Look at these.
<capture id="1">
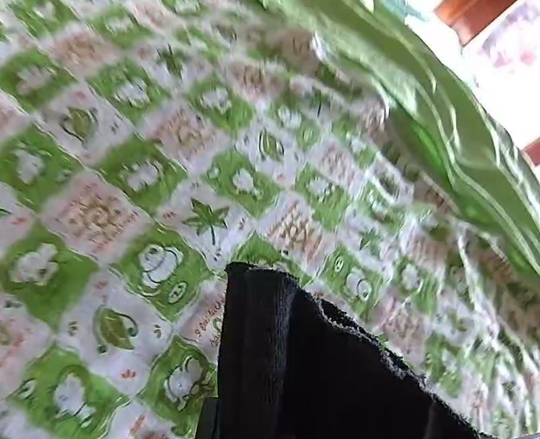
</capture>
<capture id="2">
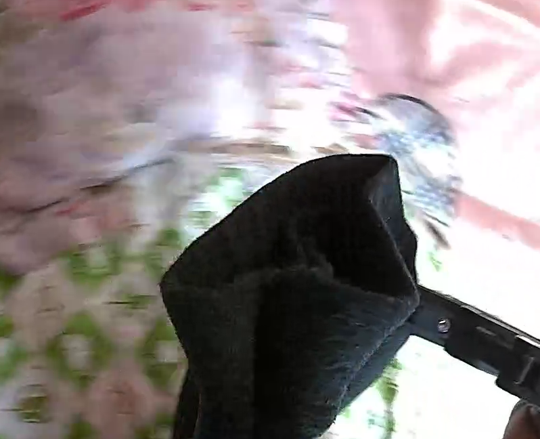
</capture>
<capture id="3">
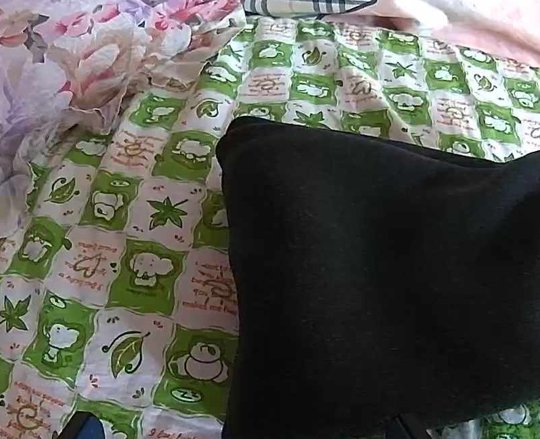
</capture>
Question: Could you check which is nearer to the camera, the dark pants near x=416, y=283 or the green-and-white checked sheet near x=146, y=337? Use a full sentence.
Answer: Between the dark pants near x=416, y=283 and the green-and-white checked sheet near x=146, y=337, the one more in the foreground is the dark pants.

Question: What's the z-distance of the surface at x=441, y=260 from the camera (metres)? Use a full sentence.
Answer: From the lens, the surface at x=441, y=260 is about 0.170m away.

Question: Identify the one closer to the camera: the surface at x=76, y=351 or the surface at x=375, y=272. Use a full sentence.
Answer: Of the surface at x=375, y=272 and the surface at x=76, y=351, the one nearer the lens is the surface at x=375, y=272.

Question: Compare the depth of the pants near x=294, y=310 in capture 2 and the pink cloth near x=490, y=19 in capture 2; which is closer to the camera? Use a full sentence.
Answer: Weighing the pants near x=294, y=310 in capture 2 against the pink cloth near x=490, y=19 in capture 2 for camera distance, the nearer is the pants.

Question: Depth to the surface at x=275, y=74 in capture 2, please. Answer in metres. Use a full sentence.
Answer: The surface at x=275, y=74 in capture 2 is at a depth of 0.360m.

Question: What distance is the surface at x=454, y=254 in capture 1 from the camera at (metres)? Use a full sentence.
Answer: The photo places the surface at x=454, y=254 in capture 1 at a depth of 0.342m.

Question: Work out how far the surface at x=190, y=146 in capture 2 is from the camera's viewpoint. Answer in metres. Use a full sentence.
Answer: The distance from the camera to the surface at x=190, y=146 in capture 2 is 0.306m.

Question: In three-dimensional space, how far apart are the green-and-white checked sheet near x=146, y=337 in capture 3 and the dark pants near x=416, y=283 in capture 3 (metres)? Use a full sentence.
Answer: distance from the green-and-white checked sheet near x=146, y=337 in capture 3 to the dark pants near x=416, y=283 in capture 3 is roughly 0.133m

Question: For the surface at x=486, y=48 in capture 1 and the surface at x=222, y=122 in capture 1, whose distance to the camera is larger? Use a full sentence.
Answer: Depth comparison of the surface at x=486, y=48 in capture 1 and the surface at x=222, y=122 in capture 1: the farther is the surface at x=486, y=48 in capture 1.

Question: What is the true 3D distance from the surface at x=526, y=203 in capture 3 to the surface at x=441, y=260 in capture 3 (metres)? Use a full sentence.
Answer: The surface at x=526, y=203 in capture 3 and the surface at x=441, y=260 in capture 3 are 0.064m apart.

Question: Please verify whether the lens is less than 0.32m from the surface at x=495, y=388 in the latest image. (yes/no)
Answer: Yes

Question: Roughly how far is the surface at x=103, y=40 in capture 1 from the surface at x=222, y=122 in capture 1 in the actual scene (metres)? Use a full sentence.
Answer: The straight-line distance between the surface at x=103, y=40 in capture 1 and the surface at x=222, y=122 in capture 1 is 0.105m.

